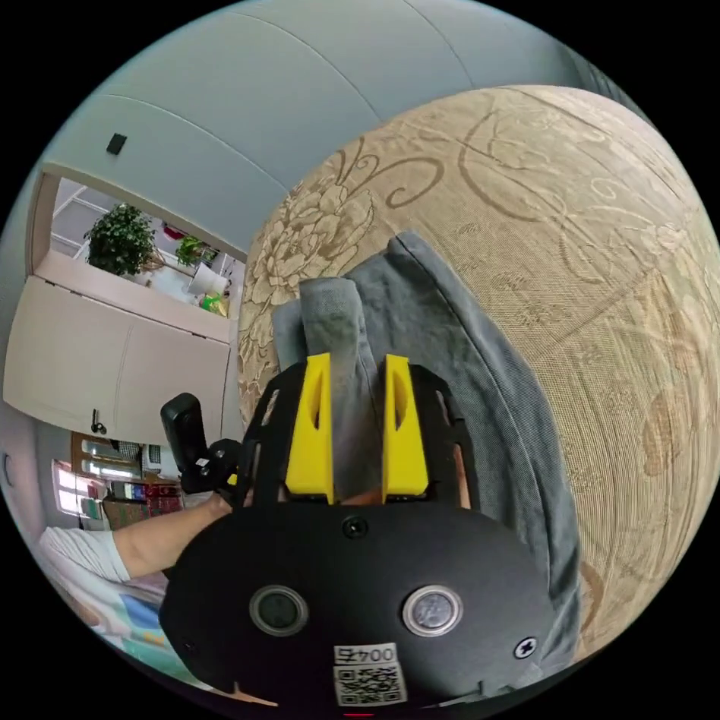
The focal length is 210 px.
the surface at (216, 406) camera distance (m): 1.68
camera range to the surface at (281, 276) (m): 0.33
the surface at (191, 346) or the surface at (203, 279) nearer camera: surface at (191, 346)
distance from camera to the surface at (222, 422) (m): 1.72
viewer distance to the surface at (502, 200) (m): 0.16
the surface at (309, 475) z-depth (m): 0.06
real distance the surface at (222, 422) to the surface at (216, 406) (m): 0.17
